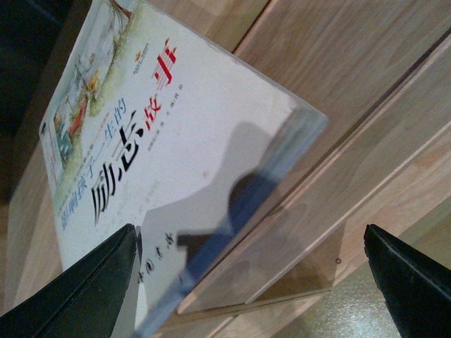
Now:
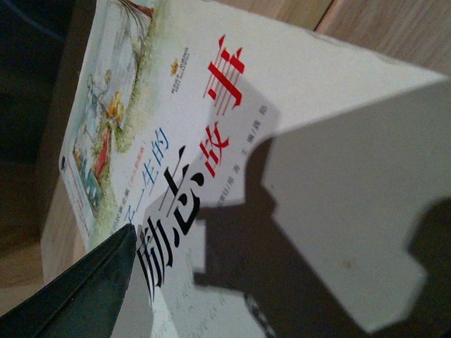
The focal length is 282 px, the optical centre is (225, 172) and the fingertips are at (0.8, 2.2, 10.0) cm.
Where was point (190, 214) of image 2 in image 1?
[131, 157]
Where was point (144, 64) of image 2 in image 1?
[119, 51]
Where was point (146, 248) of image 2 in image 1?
[99, 185]
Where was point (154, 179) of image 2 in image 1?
[112, 135]
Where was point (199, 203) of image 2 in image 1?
[137, 149]
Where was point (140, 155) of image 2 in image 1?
[105, 118]
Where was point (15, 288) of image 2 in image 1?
out of view
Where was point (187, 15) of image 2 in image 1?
[150, 21]
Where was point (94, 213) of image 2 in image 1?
[63, 165]
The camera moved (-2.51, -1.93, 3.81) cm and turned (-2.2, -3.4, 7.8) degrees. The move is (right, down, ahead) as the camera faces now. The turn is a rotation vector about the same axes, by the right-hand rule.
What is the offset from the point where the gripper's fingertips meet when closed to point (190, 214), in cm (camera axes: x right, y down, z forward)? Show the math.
In image 1: (131, 157)
Lens distortion: small
With the camera's turn undone = (131, 157) rotated by (2.2, 3.4, -7.8) degrees = (147, 158)
Shift in y = 158 - 214 = -56 px
Pixels from centre = 158 - 172 = -14 px
Depth = (focal length × move down - pixels from centre × move ahead) / shift = (282 × (-1.93) - (-14) × 3.81) / (-56) = (-544.26 - (-53.34)) / (-56) = -490.92 / (-56) = 8.8 cm
Right of the camera = (x - centre x) × depth / focal length = (190 - 225) × 8.8 / 282 = -1.1 cm
Down from the camera = (y - centre y) × depth / focal length = (214 - 172) × 8.8 / 282 = 1.3 cm
Offset = (right, down, depth) - fingertips = (-1.1, 1.3, 8.8) - (0.8, 2.2, 10.0) = (-1.9, -0.9, -1.2) cm
Would the fingertips close on that exact spot? maybe
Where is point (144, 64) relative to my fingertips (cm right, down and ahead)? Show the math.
In image 1: (119, 51)
Lens distortion: small
With the camera's turn undone = (119, 51) rotated by (2.2, 3.4, -7.8) degrees = (120, 55)
Shift in x = 120 - 144 = -24 px
Pixels from centre = 120 - 225 = -105 px
Depth = (focal length × move right - pixels from centre × move ahead) / shift = (282 × (-2.51) - (-105) × 3.81) / (-24) = (-707.82 - (-400.05)) / (-24) = -307.77 / (-24) = 12.8 cm
Right of the camera = (x - centre x) × depth / focal length = (144 - 225) × 12.8 / 282 = -3.7 cm
Down from the camera = (y - centre y) × depth / focal length = (64 - 172) × 12.8 / 282 = -4.9 cm
Offset = (right, down, depth) - fingertips = (-3.7, -4.9, 12.8) - (0.8, 2.2, 10.0) = (-4.5, -7.1, 2.8) cm
Would the fingertips close on that exact spot? no
